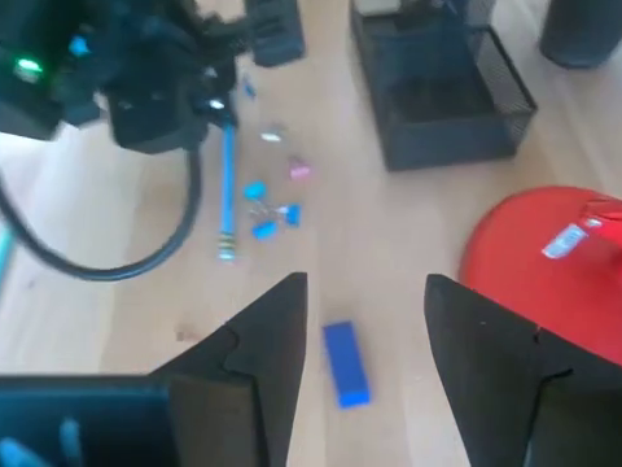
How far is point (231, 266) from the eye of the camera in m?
0.308

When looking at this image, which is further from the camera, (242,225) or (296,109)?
(296,109)

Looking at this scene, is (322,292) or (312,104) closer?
(322,292)

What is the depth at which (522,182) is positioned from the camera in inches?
12.93

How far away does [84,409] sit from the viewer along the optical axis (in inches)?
1.43

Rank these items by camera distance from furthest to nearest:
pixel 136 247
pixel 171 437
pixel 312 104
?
1. pixel 312 104
2. pixel 136 247
3. pixel 171 437

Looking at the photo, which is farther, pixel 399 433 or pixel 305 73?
pixel 305 73

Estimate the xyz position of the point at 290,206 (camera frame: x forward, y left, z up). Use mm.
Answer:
(327, 15, 21)

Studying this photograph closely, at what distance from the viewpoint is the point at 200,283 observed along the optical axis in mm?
303

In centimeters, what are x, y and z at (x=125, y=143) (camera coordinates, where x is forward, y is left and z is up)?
(27.0, 11.7, 5.7)

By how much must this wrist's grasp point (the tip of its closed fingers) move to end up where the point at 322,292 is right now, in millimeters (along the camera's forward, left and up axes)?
(184, 7, -23)

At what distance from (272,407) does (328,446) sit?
18.7 cm

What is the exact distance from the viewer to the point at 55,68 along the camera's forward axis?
205 millimetres

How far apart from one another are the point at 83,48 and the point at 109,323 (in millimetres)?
174

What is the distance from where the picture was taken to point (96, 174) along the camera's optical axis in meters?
0.362

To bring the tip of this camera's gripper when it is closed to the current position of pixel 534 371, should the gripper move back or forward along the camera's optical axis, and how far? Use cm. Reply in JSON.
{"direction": "back", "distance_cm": 4.9}

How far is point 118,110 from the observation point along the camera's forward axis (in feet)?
0.873

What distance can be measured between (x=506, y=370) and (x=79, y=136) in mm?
414

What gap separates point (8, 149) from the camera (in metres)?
0.384

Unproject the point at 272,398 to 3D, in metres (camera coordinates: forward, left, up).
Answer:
(0.080, 0.007, -0.031)

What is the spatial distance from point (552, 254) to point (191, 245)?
9.89 inches

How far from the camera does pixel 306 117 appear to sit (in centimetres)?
38.1

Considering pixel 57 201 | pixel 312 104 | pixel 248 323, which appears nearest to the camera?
pixel 248 323

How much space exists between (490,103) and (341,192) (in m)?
0.159

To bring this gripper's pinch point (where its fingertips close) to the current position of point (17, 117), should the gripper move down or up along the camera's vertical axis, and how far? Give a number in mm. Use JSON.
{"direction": "up", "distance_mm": 74}

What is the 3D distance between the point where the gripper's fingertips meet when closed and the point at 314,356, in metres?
0.174

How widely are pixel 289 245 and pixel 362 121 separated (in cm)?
13.8
